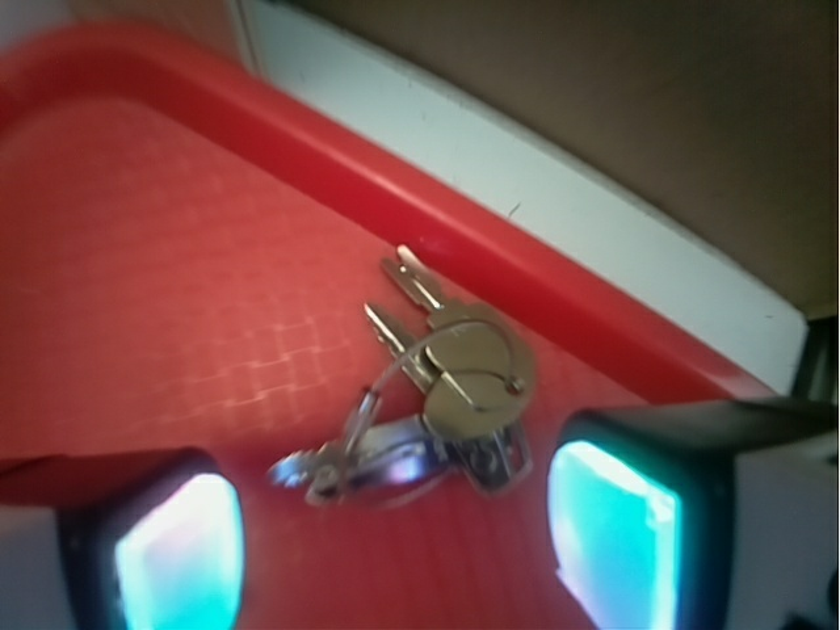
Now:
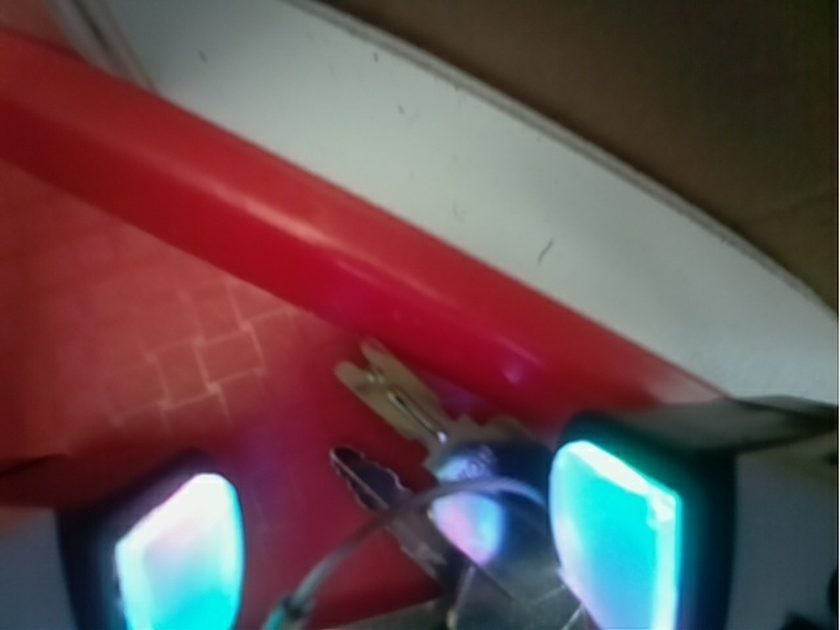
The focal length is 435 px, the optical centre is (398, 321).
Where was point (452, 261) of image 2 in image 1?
[445, 193]
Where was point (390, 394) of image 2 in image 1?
[404, 276]
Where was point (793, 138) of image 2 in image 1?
[673, 130]
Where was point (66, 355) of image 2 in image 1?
[210, 239]
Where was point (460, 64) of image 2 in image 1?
[463, 90]
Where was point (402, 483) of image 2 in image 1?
[408, 332]
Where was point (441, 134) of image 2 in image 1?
[449, 132]
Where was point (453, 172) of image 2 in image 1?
[455, 156]
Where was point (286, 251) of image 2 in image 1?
[350, 182]
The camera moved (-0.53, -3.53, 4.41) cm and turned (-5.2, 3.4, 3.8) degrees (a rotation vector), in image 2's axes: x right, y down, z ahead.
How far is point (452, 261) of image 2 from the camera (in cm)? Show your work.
In image 1: (445, 193)
Lens distortion: small
With the camera's turn undone = (445, 193) rotated by (5.2, -3.4, -3.8) degrees = (410, 147)
Parallax in y = 147 - 261 = -114 px
Pixels from centre = 147 - 321 = -174 px
Depth = (focal length · move down - pixels from centre · move ahead) / parallax = (435 · (-3.53) - (-174) · 4.41) / (-114) = (-1535.55 - (-767.34)) / (-114) = -768.21 / (-114) = 6.7 cm
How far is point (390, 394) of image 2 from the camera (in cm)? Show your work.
In image 1: (404, 276)
Lens distortion: small
With the camera's turn undone = (404, 276) rotated by (5.2, -3.4, -3.8) degrees = (374, 236)
Parallax in y = 236 - 394 = -158 px
Pixels from centre = 236 - 321 = -85 px
Depth = (focal length · move down - pixels from centre · move ahead) / parallax = (435 · (-3.53) - (-85) · 4.41) / (-158) = (-1535.55 - (-374.85)) / (-158) = -1160.7 / (-158) = 7.3 cm
